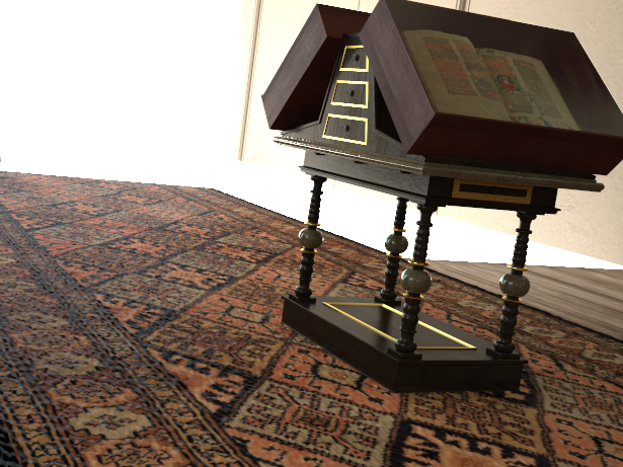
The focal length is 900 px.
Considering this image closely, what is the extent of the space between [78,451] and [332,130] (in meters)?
2.44

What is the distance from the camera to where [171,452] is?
340cm

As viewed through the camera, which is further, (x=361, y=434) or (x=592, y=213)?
(x=592, y=213)

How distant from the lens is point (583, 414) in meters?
4.66

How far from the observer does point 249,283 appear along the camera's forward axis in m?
6.81

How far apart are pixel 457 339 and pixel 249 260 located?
3.00 m

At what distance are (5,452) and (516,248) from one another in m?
2.85

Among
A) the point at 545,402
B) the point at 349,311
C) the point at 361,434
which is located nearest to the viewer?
the point at 361,434

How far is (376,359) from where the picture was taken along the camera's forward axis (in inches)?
186

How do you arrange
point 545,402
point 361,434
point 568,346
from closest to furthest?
point 361,434
point 545,402
point 568,346

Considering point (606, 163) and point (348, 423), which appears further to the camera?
point (606, 163)

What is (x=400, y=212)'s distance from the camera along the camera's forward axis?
584cm

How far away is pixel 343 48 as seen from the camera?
497 centimetres

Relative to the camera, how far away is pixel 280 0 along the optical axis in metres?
20.0

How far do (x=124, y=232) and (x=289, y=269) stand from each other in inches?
70.2

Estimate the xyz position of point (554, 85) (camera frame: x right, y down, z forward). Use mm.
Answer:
(1217, -743, 4617)

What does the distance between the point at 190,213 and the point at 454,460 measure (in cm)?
706

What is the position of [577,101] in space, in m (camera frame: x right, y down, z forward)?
(1.33, -0.66, 4.61)

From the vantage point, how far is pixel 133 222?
911cm

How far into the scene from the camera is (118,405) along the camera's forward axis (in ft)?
12.5

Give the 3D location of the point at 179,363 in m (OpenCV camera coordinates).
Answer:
(-0.67, 0.66, 4.53)

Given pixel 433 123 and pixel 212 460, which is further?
pixel 433 123

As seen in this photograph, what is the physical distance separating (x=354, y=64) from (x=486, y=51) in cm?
71
